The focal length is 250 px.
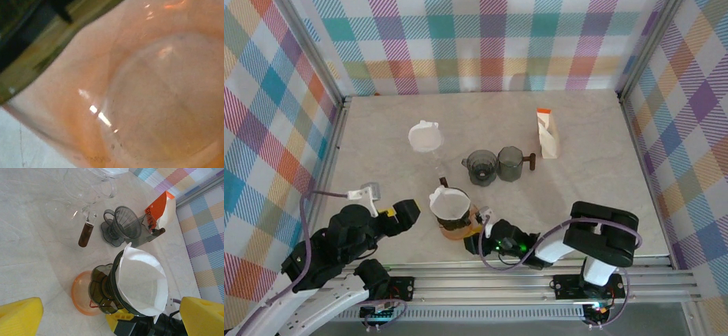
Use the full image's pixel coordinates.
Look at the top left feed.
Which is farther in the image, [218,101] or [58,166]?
[58,166]

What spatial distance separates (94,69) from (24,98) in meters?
0.07

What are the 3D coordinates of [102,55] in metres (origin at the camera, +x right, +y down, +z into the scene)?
(-0.006, -0.020, 0.179)

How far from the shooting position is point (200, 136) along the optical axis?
0.361ft

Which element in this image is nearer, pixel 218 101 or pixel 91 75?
pixel 218 101

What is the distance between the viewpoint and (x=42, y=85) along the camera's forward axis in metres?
0.20

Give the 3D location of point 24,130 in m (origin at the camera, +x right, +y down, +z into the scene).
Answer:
(-0.065, 0.035, 0.191)

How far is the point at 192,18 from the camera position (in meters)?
0.15

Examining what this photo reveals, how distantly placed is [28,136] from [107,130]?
72 millimetres

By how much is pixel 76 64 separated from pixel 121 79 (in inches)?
1.96

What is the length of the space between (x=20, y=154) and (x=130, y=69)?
10.0cm

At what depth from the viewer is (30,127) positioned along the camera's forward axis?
0.620 feet

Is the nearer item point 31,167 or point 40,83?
point 31,167

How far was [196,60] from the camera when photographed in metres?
0.13

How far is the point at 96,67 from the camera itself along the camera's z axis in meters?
0.18

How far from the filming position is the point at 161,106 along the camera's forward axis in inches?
5.09

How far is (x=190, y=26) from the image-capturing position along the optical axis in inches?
5.65
